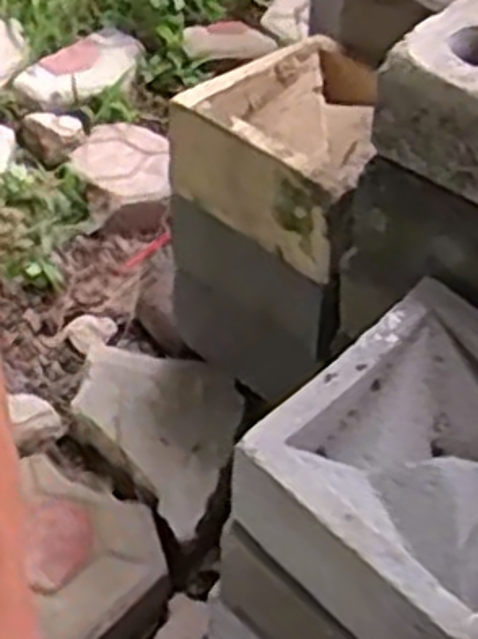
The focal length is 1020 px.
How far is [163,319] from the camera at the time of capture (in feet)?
3.718

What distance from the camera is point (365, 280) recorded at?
32.06 inches

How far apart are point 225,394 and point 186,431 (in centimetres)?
5.6

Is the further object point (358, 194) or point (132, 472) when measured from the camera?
point (132, 472)

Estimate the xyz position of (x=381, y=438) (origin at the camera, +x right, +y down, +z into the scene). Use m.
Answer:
(0.097, 0.080, 0.701)

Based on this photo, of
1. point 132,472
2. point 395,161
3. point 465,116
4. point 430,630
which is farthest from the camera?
point 132,472

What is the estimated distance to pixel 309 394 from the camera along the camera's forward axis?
677mm

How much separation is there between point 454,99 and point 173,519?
1.613 ft

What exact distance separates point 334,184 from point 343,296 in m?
0.098

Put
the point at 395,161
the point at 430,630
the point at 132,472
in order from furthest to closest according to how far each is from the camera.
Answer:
1. the point at 132,472
2. the point at 395,161
3. the point at 430,630

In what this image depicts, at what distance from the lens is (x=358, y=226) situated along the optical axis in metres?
0.798

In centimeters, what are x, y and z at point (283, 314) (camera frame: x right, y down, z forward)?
(4.1, -0.5, 92.9)

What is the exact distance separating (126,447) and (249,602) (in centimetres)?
29.1

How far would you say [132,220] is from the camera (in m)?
1.275

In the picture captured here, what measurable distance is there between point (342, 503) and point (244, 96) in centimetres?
45.1

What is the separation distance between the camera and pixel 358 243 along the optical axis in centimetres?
80.5

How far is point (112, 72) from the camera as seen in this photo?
144.3cm

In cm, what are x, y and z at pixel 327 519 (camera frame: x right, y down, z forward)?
(5.4, 11.9, 62.7)

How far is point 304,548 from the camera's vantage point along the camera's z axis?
664 mm

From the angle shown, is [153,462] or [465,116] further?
[153,462]

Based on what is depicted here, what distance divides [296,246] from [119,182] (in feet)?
1.508

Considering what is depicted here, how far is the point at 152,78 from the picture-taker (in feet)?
4.781
